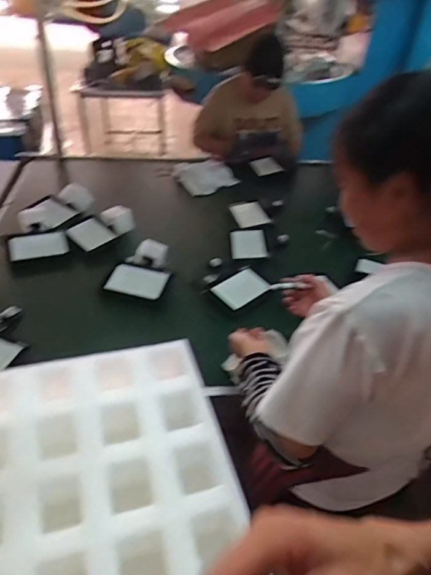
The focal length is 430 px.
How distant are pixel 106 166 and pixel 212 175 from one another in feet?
1.677

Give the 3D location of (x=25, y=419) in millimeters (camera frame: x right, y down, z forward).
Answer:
(-201, 140, 460)

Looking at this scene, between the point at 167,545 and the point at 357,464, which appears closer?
the point at 167,545

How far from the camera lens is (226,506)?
390 mm

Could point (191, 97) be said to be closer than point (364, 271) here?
No

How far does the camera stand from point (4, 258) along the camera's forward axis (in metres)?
1.269

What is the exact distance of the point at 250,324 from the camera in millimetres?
1146

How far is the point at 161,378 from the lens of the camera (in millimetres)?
504

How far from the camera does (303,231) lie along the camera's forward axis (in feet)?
5.074

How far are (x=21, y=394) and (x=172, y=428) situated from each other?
0.566ft

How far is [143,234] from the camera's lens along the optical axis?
209.9cm

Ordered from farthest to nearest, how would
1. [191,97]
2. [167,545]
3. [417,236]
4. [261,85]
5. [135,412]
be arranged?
[191,97], [261,85], [417,236], [135,412], [167,545]

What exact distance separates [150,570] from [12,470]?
15.9 centimetres

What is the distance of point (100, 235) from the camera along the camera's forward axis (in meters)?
1.387

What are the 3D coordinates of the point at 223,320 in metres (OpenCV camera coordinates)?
(0.021, 0.090, 1.185)

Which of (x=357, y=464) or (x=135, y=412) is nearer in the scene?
(x=135, y=412)

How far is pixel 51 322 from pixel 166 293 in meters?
0.324

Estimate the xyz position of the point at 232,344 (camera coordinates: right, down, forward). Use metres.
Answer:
(0.037, 0.119, 0.909)

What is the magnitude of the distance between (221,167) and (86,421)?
1527 mm

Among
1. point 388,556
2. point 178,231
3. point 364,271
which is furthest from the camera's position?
point 178,231

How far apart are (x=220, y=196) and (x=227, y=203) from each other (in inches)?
4.21

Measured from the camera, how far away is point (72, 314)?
120.2 centimetres

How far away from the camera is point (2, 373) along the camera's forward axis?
0.492 meters
